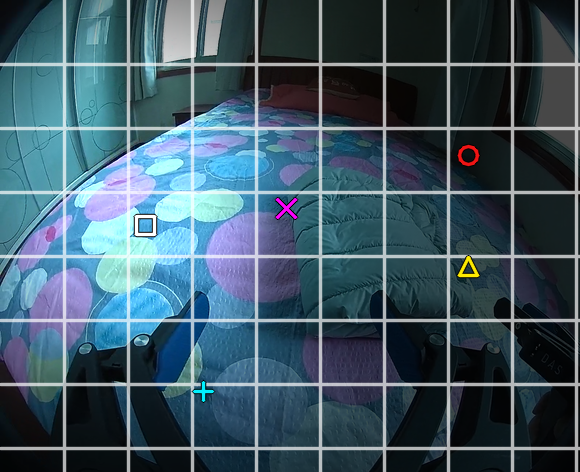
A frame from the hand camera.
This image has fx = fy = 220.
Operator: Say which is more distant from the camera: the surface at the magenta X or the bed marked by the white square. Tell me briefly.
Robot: I'd go with the surface at the magenta X.
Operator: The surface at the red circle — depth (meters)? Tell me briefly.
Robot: It's roughly 0.818m from the lens.
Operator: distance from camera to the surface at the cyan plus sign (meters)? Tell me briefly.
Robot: The surface at the cyan plus sign sits about 0.160m away.
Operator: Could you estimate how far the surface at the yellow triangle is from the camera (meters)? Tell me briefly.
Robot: It's 0.338m away.
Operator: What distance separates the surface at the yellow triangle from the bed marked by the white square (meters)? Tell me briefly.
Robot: Roughly 0.601m in a straight line.
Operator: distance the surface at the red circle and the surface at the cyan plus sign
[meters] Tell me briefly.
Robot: Around 1.311m, point to point.
